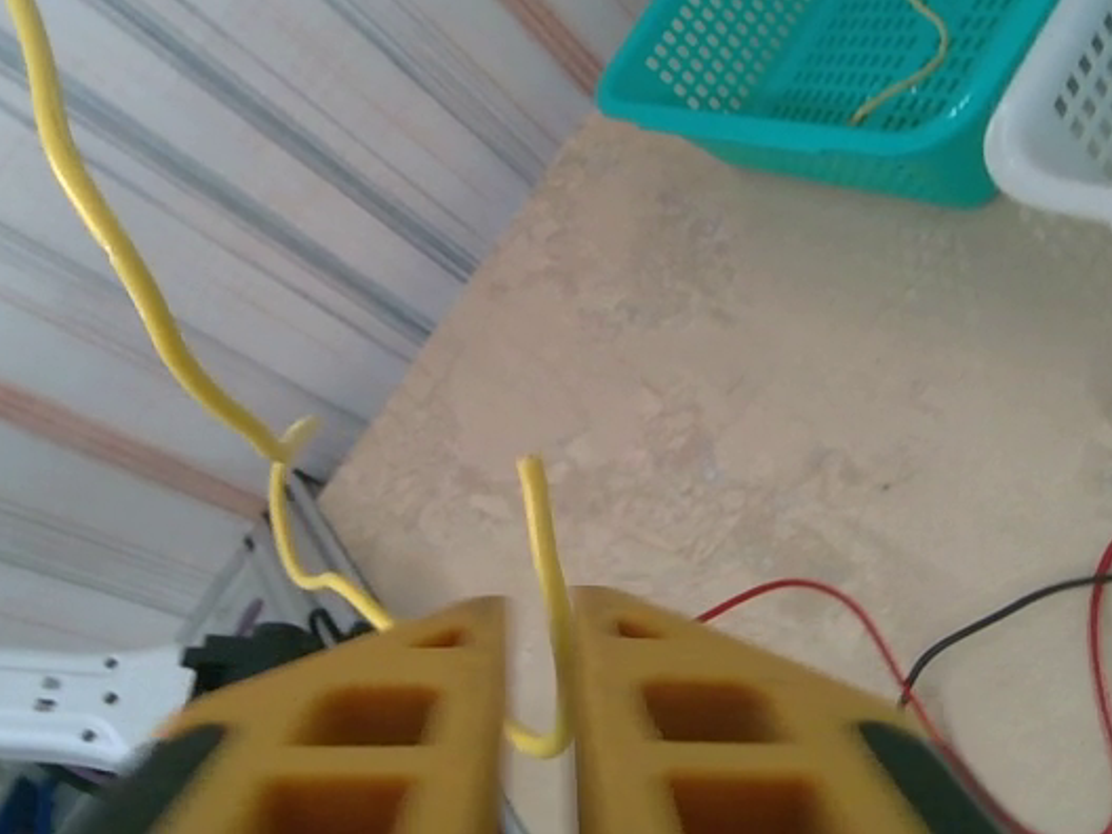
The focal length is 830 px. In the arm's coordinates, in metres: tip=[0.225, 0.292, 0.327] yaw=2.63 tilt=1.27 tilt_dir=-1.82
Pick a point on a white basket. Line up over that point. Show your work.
White basket: at (1102, 121)
Where the gripper would land: below the image
Error right in the image ≈ 0.110 m
Error up in the image ≈ 0.258 m
Image right, in the arm's axes = (cos(yaw), sin(yaw)) = (cos(2.63), sin(2.63)) = (-0.872, 0.490)
Image up, in the arm's axes = (-sin(yaw), cos(yaw)) = (-0.490, -0.872)
Move = error right * image right + error up * image up = 0.110 * (-0.872, 0.490) + 0.258 * (-0.490, -0.872) = (-0.222, -0.171) m
Goal = tip + move = (0.225, 0.292) + (-0.222, -0.171) = (0.003, 0.121) m
Length of the move = sqrt((-0.222)^2 + (-0.171)^2) = 0.280 m
Lined up before moving (within 0.02 m)? 0.280 >= 0.02, so no
